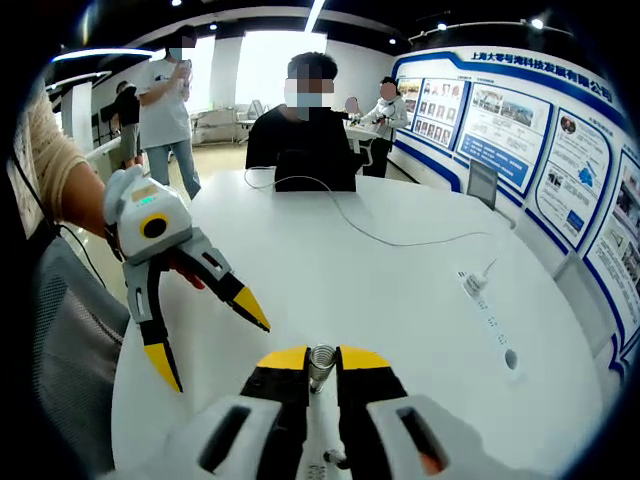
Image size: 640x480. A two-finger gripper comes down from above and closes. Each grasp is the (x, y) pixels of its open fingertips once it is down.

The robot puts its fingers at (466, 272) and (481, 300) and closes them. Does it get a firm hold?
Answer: Yes

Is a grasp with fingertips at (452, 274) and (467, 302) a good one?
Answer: No

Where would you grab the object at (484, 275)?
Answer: [[463, 275], [484, 295]]

